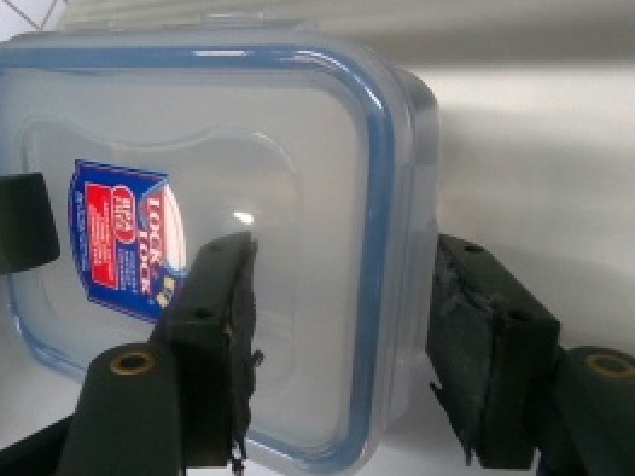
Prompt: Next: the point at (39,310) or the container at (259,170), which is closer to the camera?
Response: the container at (259,170)

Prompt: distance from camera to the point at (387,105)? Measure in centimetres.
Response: about 7.6 centimetres

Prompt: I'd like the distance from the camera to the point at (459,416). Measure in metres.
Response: about 0.086 metres

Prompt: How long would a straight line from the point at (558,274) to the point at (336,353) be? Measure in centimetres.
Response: about 7.5 centimetres

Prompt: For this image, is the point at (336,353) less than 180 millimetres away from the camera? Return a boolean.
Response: true

